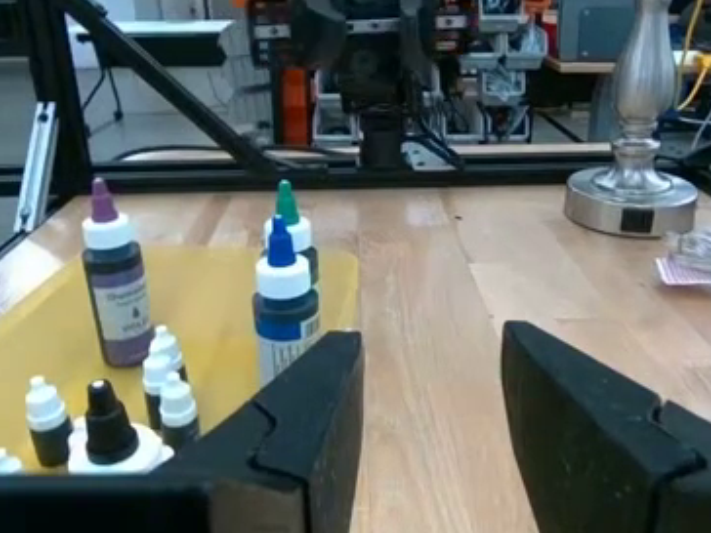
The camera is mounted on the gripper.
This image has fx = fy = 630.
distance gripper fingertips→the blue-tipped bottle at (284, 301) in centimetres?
17.7

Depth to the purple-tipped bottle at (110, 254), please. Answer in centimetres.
37.4

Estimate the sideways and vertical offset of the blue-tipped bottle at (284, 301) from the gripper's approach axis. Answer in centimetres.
5.0 left, 6.9 down

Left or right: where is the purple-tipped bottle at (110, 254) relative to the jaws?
left

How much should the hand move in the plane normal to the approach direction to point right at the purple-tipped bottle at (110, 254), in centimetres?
16.7 left, 8.6 down

